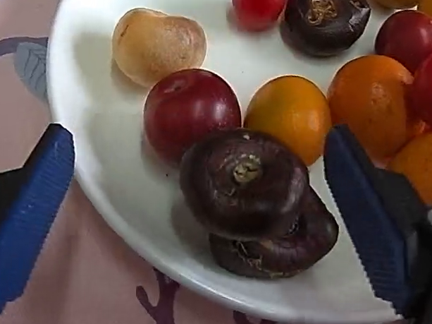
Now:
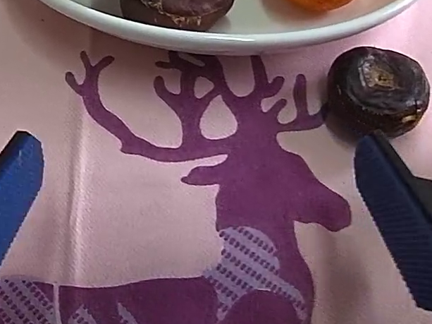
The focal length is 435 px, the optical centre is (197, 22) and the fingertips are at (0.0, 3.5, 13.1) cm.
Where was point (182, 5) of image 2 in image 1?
[283, 258]
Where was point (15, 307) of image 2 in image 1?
out of view
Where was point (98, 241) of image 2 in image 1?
out of view
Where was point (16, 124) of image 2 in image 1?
out of view
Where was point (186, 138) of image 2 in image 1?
out of view
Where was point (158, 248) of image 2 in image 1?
out of view
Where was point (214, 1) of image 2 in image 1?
[316, 245]
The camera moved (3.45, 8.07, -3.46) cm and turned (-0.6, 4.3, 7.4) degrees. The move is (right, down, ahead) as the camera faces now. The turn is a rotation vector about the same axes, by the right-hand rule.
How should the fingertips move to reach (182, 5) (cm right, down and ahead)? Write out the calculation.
Same point in image 1: (283, 258)
Lens distortion: too large to triangulate
Depth by eye ≈ 16.6 cm
Right of the camera = (x − centre x) × depth / focal length = (182 − 197) × 16.6 / 435 = -0.6 cm
Down from the camera = (y − centre y) × depth / focal length = (5 − 22) × 16.6 / 435 = -0.6 cm
From the fingertips = (right, down, depth) − fingertips = (-0.6, -0.6, 16.6) − (0.0, 3.5, 13.1) = (-0.6, -4.1, 3.5) cm
Would the fingertips close on that exact spot? no
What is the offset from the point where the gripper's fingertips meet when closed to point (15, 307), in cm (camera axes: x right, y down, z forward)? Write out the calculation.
Same point in image 1: out of view, so can't triangulate
Depth by eye ≈ 11.2 cm
Right of the camera ≈ -6.1 cm
Down from the camera ≈ 9.4 cm
From the fingertips = (right, down, depth) − fingertips = (-6.1, 9.4, 11.2) − (0.0, 3.5, 13.1) = (-6.1, 5.9, -1.9) cm
Would the fingertips close on that exact spot? no
